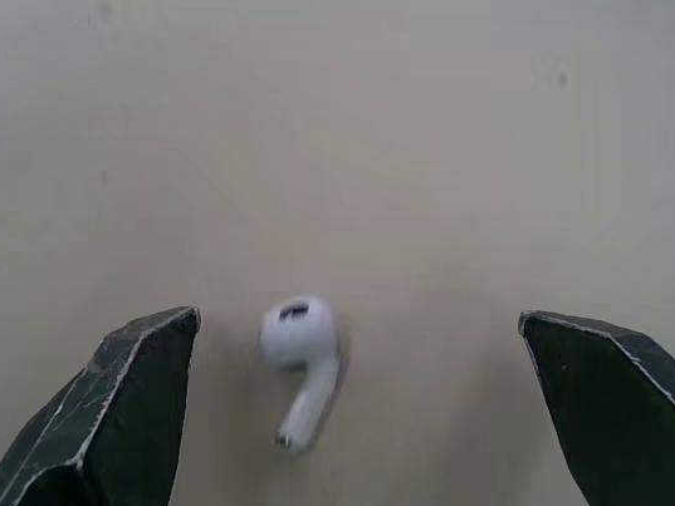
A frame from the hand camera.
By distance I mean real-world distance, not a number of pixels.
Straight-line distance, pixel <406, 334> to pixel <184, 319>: 1.8 inches.
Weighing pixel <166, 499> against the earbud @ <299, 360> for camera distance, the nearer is pixel <166, 499>.
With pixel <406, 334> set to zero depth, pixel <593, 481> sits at -1.0 inches.
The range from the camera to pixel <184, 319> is 3.8 inches.
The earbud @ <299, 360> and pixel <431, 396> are 1.1 inches apart.
